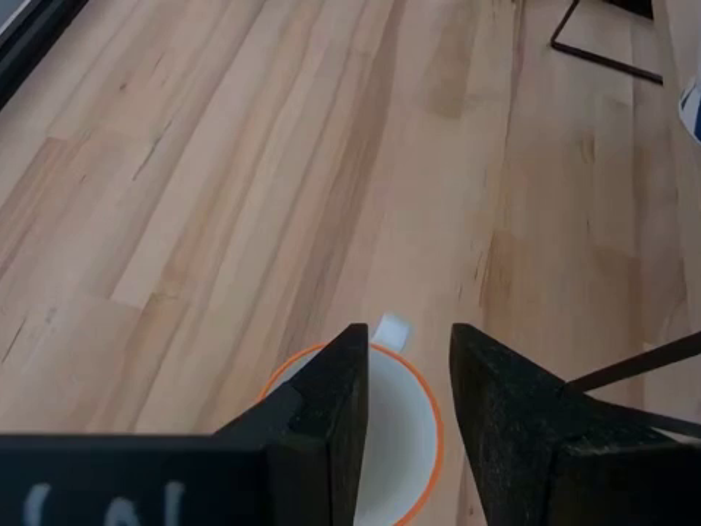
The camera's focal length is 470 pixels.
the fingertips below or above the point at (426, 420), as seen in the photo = Above.
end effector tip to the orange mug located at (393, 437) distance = 4.8 in.
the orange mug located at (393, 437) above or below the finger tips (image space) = Below.
